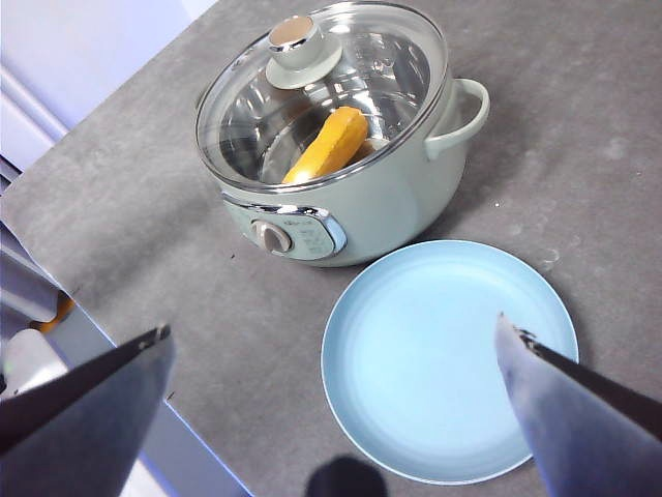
In end-effector terms, how much left/right and up/down until the tool tip points at the plate seen at x=450, y=357?
Answer: 3.6 in right; 5.9 in down
how far in front of the tool tip is the plate seen at x=450, y=357, along the approach
Answer: 8.2 in
